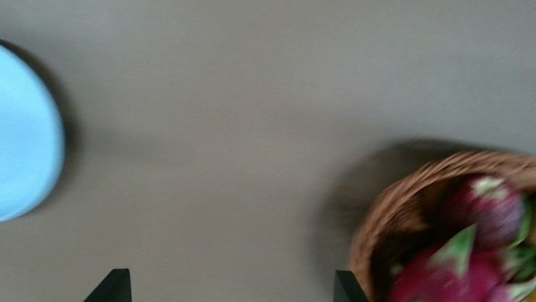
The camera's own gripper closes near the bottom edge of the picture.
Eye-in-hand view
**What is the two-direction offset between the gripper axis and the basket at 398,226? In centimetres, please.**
17.1 centimetres to the right; 3.1 centimetres down.

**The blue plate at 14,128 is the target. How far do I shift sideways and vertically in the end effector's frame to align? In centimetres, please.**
23.7 centimetres to the left; 7.7 centimetres up.

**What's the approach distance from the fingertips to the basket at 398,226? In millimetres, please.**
217 millimetres.

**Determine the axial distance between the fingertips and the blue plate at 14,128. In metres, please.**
0.196 metres.

